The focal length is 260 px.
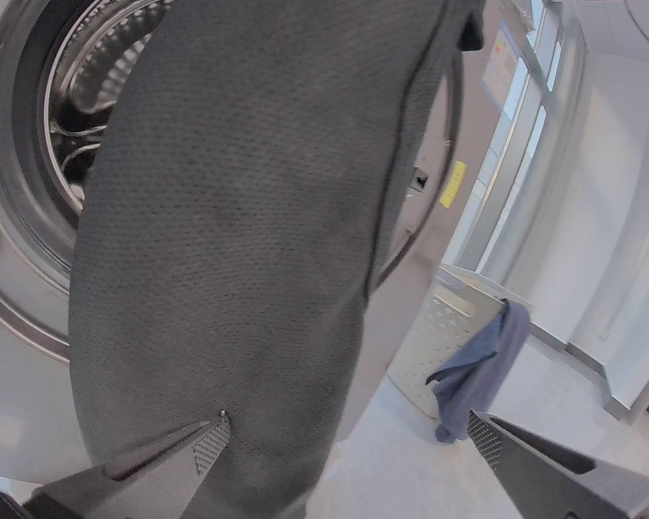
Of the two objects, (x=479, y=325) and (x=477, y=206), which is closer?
(x=479, y=325)

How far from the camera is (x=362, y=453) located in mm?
409

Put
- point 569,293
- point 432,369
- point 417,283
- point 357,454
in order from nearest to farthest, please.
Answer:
point 417,283 → point 357,454 → point 432,369 → point 569,293

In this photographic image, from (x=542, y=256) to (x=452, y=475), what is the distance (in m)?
2.00

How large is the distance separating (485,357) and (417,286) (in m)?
0.26

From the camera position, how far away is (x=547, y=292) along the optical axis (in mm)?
1595

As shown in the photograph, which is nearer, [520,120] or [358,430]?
[358,430]

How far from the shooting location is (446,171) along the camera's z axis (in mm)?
259

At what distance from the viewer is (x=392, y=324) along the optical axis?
1.037 ft

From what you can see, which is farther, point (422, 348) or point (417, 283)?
point (422, 348)

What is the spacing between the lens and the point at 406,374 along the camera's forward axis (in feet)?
1.99

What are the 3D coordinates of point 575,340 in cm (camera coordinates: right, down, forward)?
(216.2, 64.0, 151.6)

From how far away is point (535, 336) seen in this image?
1.65m

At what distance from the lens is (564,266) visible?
151.5 centimetres

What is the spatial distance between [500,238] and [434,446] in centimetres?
181.4

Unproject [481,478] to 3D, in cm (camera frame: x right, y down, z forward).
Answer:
(34.8, 48.4, 37.8)

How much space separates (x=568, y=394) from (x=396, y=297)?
1.52 m

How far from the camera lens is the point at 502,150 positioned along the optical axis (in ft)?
5.24

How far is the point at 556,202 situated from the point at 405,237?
2225mm

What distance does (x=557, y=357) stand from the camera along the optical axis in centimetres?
139.2

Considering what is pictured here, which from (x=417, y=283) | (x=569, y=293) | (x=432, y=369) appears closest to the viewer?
(x=417, y=283)

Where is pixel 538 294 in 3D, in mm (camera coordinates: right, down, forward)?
(1726, 242, 1644)

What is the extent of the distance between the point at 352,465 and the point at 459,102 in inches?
22.69
